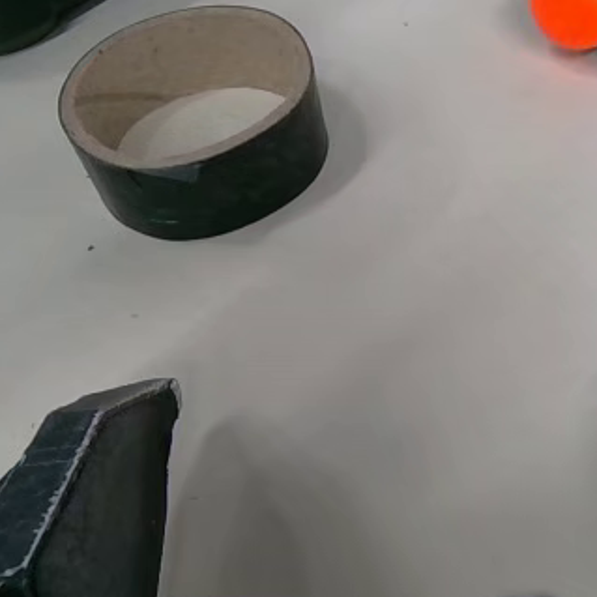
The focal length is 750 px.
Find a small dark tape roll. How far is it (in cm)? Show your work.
Location: (203, 193)
Edges: (82, 161), (315, 83)
Apparent span = sqrt((315 - 82)^2 + (161 - 83)^2) = 246 px
Physical span ≈ 4.2 cm
Distance from the camera = focal length * physical span / apparent span = 750 * 4.2 / 246 = 12.8 cm
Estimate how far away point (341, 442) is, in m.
0.11
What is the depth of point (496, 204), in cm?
12.9
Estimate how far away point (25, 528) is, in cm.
6.1
